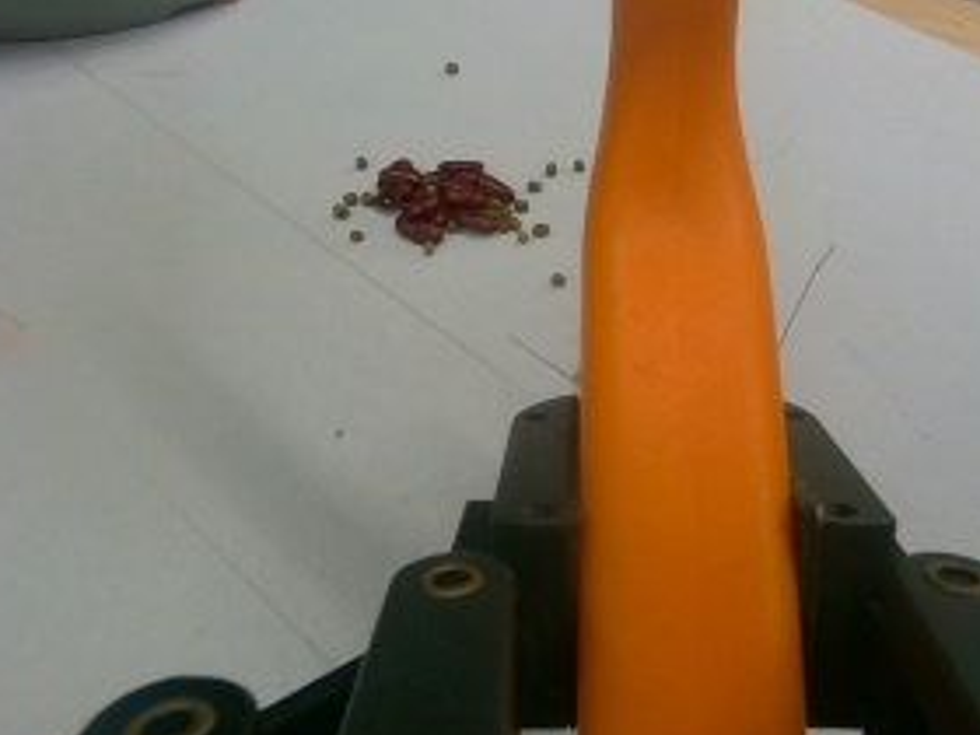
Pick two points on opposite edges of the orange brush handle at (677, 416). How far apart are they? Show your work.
Physical size ≈ 2.3 cm
Opposite edges: (582, 416), (782, 416)
Size in the image = 782 − 582 = 200 px
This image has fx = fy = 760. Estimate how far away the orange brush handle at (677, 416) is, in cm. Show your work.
Depth = focal length × physical size ÷ size in the image = 760 × 2.3 ÷ 200 = 8.7 cm
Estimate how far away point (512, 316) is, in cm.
25.1
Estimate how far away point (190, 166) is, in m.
0.282
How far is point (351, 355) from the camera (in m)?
0.237
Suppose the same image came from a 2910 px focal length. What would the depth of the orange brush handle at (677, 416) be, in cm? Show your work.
Depth = focal length × physical size ÷ size in the image = 2910 × 2.3 ÷ 200 = 33.5 cm
